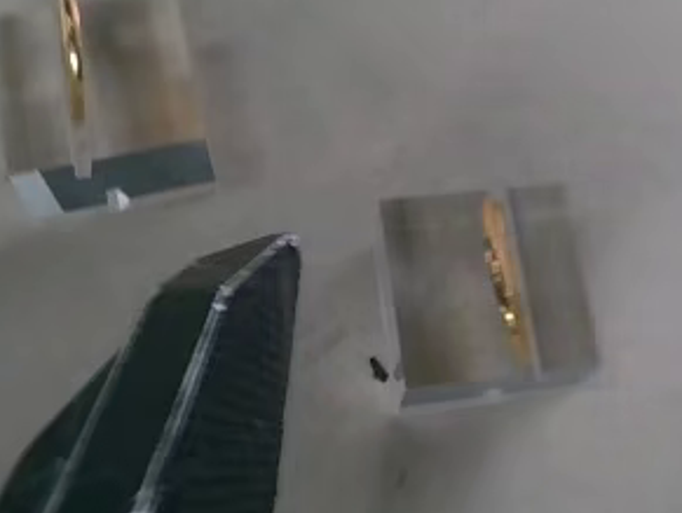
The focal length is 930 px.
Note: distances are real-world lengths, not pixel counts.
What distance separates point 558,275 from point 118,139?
72 millimetres

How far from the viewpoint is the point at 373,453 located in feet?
0.45

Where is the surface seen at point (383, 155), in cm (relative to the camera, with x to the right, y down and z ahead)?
(0.7, -1.7, 15.8)

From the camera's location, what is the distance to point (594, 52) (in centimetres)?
16.8

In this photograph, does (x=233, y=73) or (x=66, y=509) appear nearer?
(x=66, y=509)

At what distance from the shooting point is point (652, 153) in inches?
6.26

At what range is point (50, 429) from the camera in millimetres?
74

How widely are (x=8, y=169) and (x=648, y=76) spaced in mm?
111

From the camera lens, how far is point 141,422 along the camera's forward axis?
0.227 feet

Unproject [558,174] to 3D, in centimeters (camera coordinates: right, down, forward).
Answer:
(3.8, -1.4, 15.7)

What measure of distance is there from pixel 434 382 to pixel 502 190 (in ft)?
0.12

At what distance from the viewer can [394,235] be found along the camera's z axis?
0.499ft

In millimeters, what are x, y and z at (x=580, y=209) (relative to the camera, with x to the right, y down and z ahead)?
(41, -8, 154)

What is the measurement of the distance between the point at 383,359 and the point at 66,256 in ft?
0.17

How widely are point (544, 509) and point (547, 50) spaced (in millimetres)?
83

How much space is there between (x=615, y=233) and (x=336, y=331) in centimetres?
4.9

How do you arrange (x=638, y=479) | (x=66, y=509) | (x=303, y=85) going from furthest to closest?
(x=303, y=85), (x=638, y=479), (x=66, y=509)

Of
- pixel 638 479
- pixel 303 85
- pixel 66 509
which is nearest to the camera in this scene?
pixel 66 509

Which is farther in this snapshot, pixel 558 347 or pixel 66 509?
pixel 558 347

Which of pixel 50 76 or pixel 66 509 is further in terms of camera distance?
pixel 50 76

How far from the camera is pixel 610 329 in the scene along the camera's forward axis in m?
0.14

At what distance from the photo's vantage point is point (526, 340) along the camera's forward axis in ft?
0.47

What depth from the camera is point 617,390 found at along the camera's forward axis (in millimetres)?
141
